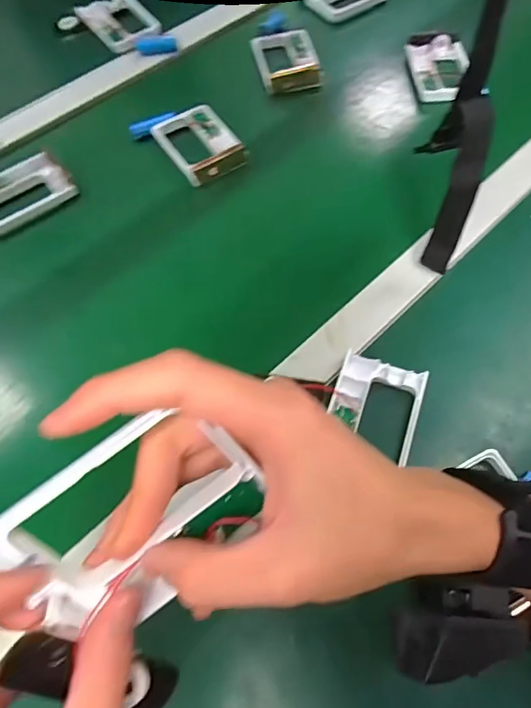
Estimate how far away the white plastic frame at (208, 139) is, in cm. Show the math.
Edges: (176, 114), (225, 174)
True size ≈ 8.4 cm
Size in pixels = √((225 - 176)² + (174 - 114)²) = 77 px
Focal length ≈ 460 px
Distance = focal length × true size / size in pixels = 460 × 8.4 / 77 = 50.2 cm
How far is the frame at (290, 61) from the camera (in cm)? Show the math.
Edges: (257, 68), (317, 56)
True size ≈ 7.5 cm
Size in pixels = √((317 - 257)² + (68 - 56)²) = 61 px
Distance = focal length × true size / size in pixels = 460 × 7.5 / 61 = 56.6 cm
